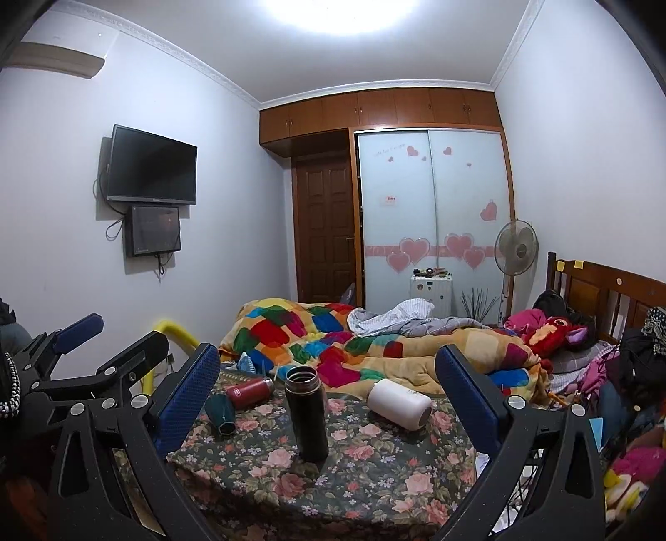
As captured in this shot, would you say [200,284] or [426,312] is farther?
[200,284]

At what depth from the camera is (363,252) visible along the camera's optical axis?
2452mm

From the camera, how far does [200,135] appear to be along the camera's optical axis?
166.0cm

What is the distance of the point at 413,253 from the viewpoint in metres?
2.301

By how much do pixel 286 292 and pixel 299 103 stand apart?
7.592 feet

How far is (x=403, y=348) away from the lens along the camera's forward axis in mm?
968

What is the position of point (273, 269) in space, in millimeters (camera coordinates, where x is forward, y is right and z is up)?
(2985, -602, 63)

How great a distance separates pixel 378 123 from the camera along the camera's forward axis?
2.158m

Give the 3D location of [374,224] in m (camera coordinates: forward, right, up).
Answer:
(2.380, 0.467, 0.484)

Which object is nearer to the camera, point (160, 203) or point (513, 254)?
point (160, 203)

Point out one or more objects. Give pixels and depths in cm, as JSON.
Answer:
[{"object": "white cup", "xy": [400, 404], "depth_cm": 47.7}, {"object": "red flask", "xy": [249, 386], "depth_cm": 61.0}, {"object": "dark teal cup", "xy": [221, 415], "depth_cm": 48.7}]

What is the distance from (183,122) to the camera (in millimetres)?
1458

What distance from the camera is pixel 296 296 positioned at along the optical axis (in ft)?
11.198

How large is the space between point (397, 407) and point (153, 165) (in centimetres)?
168.7

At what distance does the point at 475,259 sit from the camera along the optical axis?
2.105m

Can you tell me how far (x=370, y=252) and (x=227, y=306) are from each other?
1.413 metres

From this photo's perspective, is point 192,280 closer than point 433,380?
No

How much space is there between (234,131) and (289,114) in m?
0.685
